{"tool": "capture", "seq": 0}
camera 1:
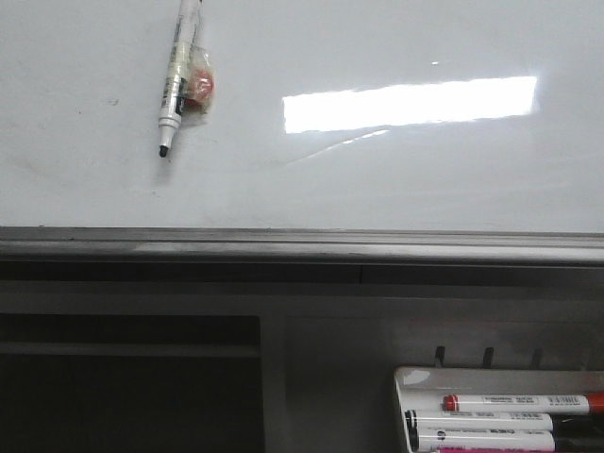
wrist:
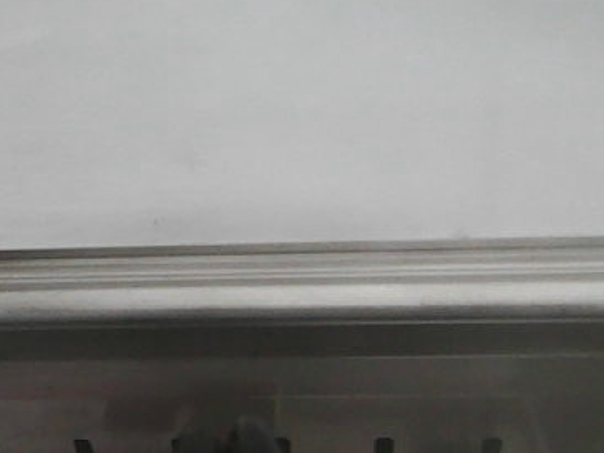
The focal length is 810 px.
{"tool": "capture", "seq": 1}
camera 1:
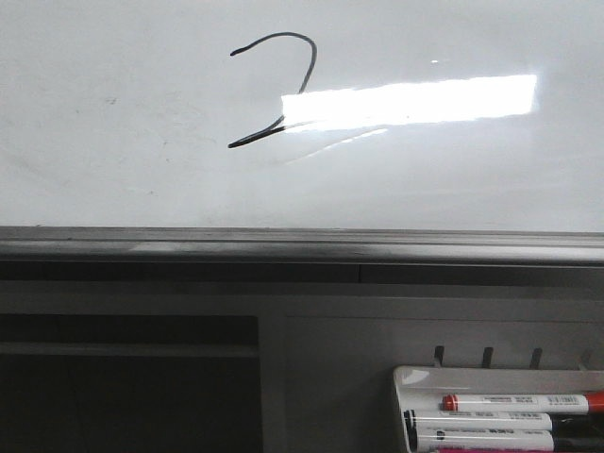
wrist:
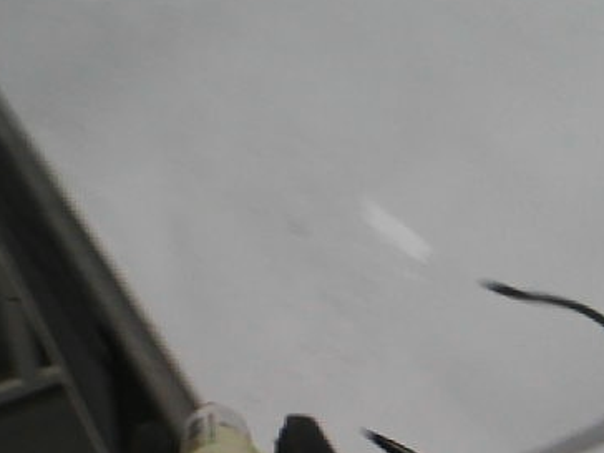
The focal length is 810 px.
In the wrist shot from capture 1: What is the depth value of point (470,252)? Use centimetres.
32.6 cm
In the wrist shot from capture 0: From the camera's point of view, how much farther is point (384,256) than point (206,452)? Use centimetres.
13.5 cm
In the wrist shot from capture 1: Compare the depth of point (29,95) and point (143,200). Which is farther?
point (29,95)
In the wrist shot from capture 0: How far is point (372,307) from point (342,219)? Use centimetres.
3.0 cm
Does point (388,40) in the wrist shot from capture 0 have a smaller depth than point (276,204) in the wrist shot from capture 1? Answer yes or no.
yes
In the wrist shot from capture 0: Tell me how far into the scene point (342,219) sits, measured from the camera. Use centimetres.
22.7 cm
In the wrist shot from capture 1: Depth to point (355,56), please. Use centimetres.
38.9 cm
